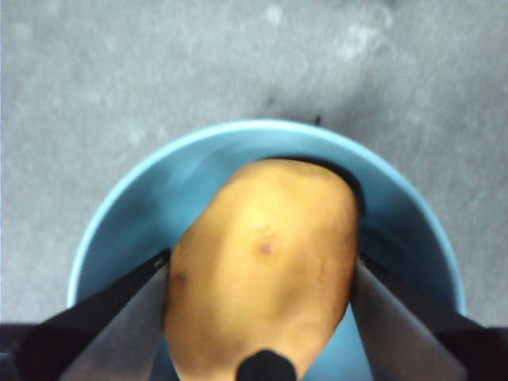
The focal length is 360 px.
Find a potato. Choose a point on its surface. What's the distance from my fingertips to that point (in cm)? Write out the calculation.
Where the fingertips would meet: pixel (260, 258), depth ≈ 13.4 cm
Potato: pixel (262, 269), depth ≈ 9.9 cm
Forward = object depth - fingertip depth = 9.9 - 13.4 = -3.5 cm
Right of the fingertips ≈ 0.1 cm
Down from the fingertips ≈ -0.4 cm
Distance = √(forward² + right² + down²) = √((-3.5)² + 0.1² + (-0.4)²) = 3.5 cm
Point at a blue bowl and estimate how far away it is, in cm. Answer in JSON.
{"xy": [141, 218], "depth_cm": 13.2}
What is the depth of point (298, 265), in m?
0.101
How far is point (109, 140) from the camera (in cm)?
17.6
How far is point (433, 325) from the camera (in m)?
0.082
